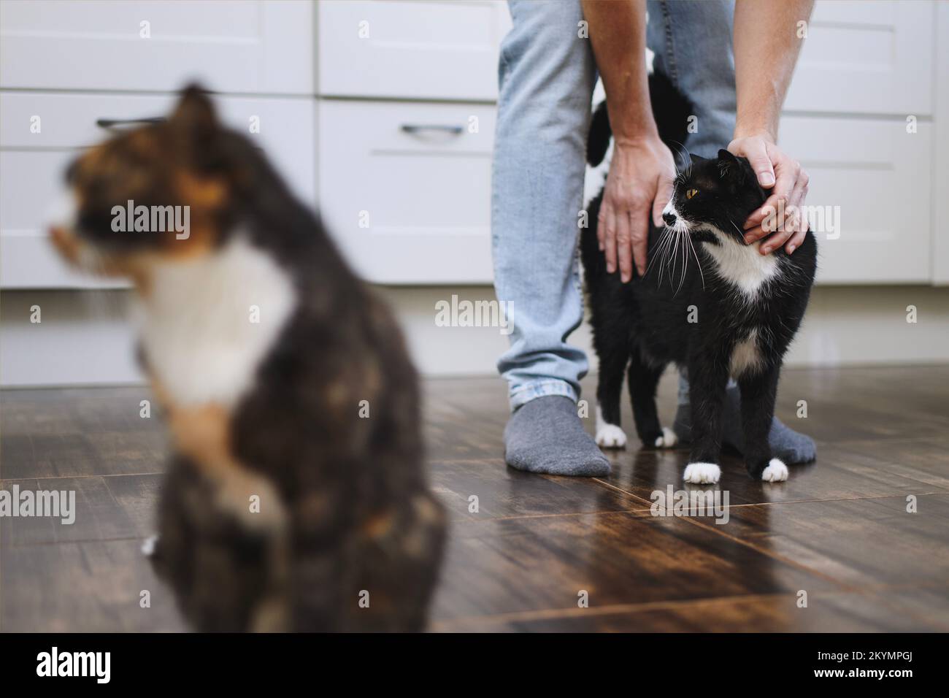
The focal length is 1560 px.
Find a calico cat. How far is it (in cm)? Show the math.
Position in the image: (264, 390)
Edge pixels: (158, 125), (359, 630)
Apparent size = √((359 - 158)² + (630 - 125)²) = 544 px
True size ≈ 39.6 cm
Depth = focal length × true size / apparent size = 1560 × 39.6 / 544 = 113.6 cm
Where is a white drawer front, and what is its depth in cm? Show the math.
Position in the image: (408, 188)
Edge pixels: (351, 103), (471, 281)
Apparent size = √((471 - 351)² + (281 - 103)²) = 215 px
True size ≈ 36.4 cm
Depth = focal length × true size / apparent size = 1560 × 36.4 / 215 = 264.1 cm
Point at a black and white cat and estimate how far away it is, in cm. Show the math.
Position in the image: (696, 304)
Edge pixels: (660, 73), (708, 480)
Apparent size = √((708 - 660)² + (480 - 73)²) = 410 px
True size ≈ 47.1 cm
Depth = focal length × true size / apparent size = 1560 × 47.1 / 410 = 179.2 cm
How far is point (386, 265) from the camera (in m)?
2.647
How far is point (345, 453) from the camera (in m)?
1.139
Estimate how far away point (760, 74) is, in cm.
185.7
